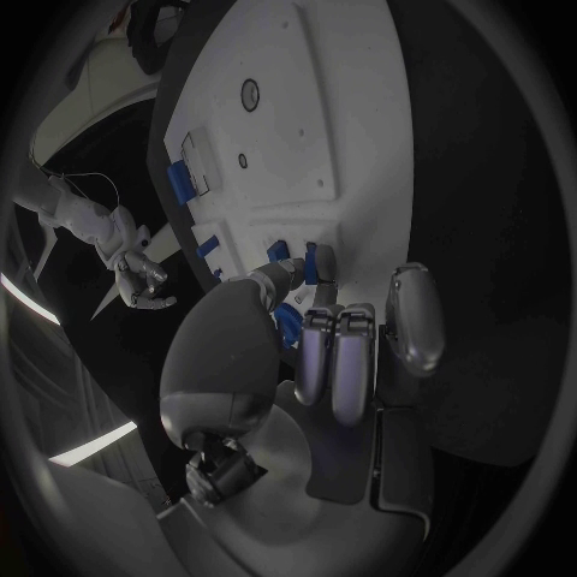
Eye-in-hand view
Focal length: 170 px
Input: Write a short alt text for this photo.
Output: A fisheye view from a robot's wrist shows its grey hand reaching over a pale board with several small parts on it.
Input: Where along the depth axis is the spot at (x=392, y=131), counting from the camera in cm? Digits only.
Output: 6.2
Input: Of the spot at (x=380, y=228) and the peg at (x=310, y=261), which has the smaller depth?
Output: spot at (x=380, y=228)
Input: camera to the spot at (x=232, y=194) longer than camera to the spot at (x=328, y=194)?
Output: yes
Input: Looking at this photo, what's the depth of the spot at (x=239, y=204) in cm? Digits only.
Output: 18.2
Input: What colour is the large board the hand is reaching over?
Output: White or pale grey
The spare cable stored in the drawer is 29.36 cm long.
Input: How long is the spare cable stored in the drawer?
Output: 29.36 cm
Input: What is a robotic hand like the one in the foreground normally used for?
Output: It is used to grasp and handle objects.
